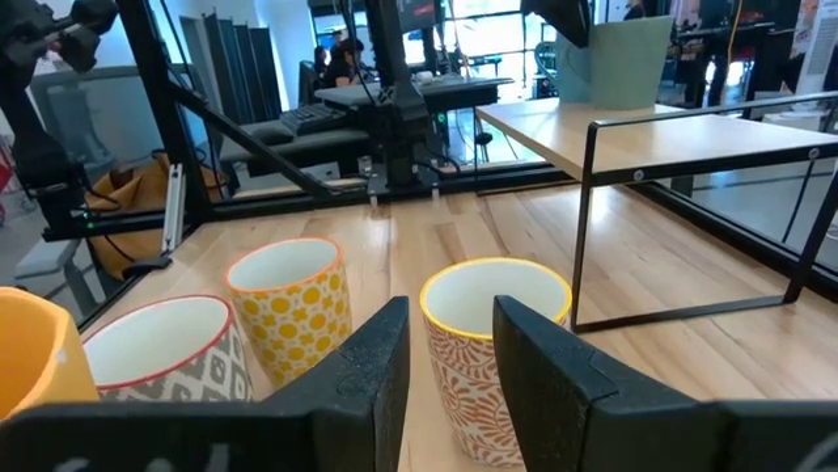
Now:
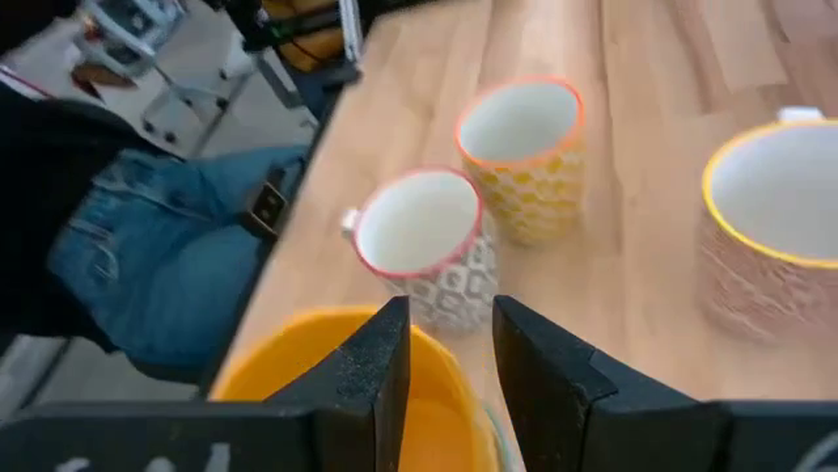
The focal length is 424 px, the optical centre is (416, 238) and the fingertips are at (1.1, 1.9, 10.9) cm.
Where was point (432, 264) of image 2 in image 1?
[154, 373]
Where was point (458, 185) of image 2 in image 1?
[212, 305]
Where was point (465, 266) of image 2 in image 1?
[199, 381]
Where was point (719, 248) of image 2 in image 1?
[435, 344]
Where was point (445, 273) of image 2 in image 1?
[170, 384]
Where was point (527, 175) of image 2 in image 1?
[284, 301]
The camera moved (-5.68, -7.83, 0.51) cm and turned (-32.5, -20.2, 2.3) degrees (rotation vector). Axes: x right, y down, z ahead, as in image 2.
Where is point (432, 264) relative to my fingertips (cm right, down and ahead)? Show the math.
In image 1: (154, 373)
Lens distortion: small
Without the rotation = (154, 373) rotated by (32.5, 20.2, -2.3) degrees = (335, 128)
Disparity in y = 128 - 264 = -136 px
Pixels from centre = 128 - 238 = -110 px
Depth = (focal length * move down - pixels from centre * move ahead) / disparity = (424 * (-7.83) - (-110) * 0.51) / (-136) = (-3319.92 - (-56.1)) / (-136) = -3263.82 / (-136) = 24.0 cm
Right of the camera = (x - centre x) * depth / focal length = (432 - 416) * 24.0 / 424 = 0.9 cm
Down from the camera = (y - centre y) * depth / focal length = (264 - 238) * 24.0 / 424 = 1.5 cm
From the fingertips = (right, down, depth) - fingertips = (0.9, 1.5, 24.0) - (1.1, 1.9, 10.9) = (-0.2, -0.4, 13.1) cm
Would the fingertips close on that exact spot? no
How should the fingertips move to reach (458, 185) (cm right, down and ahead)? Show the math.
In image 1: (212, 305)
Lens distortion: small
Without the rotation = (212, 305) rotated by (32.5, 20.2, -2.3) degrees = (369, 62)
Disparity in y = 62 - 185 = -123 px
Pixels from centre = 62 - 238 = -176 px
Depth = (focal length * move down - pixels from centre * move ahead) / disparity = (424 * (-7.83) - (-176) * 0.51) / (-123) = (-3319.92 - (-89.76)) / (-123) = -3230.16 / (-123) = 26.3 cm
Right of the camera = (x - centre x) * depth / focal length = (458 - 416) * 26.3 / 424 = 2.6 cm
Down from the camera = (y - centre y) * depth / focal length = (185 - 238) * 26.3 / 424 = -3.3 cm
From the fingertips = (right, down, depth) - fingertips = (2.6, -3.3, 26.3) - (1.1, 1.9, 10.9) = (1.5, -5.2, 15.4) cm
Would the fingertips close on that exact spot? no
